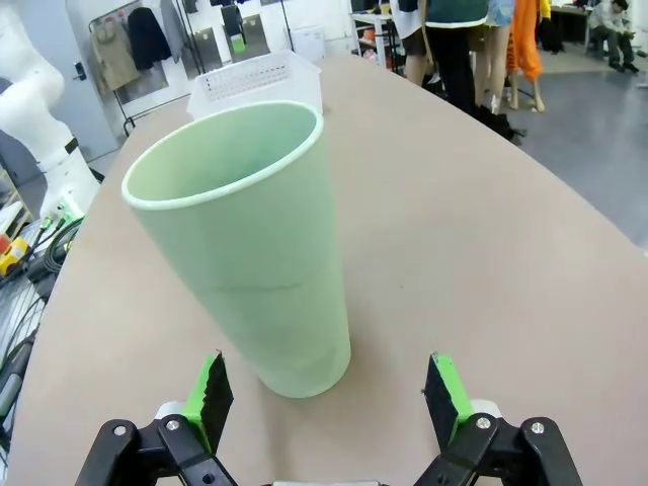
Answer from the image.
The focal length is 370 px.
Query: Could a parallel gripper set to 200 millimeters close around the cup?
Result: yes
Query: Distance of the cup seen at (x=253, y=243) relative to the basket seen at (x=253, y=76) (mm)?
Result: 722 millimeters
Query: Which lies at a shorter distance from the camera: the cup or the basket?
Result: the cup
